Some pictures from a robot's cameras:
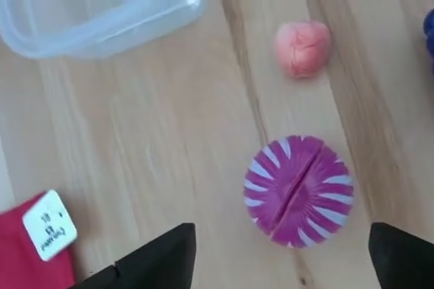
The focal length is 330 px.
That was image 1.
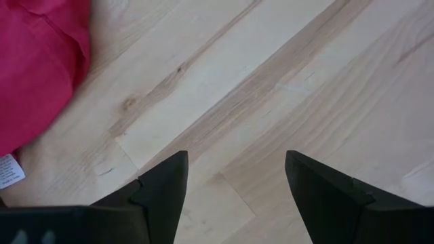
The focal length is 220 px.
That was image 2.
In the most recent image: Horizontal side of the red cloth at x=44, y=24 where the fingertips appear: right
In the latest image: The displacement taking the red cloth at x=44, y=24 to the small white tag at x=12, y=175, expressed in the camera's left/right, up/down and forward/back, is 58 mm left, 133 mm down and 33 mm forward.
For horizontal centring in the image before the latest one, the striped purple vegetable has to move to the left.
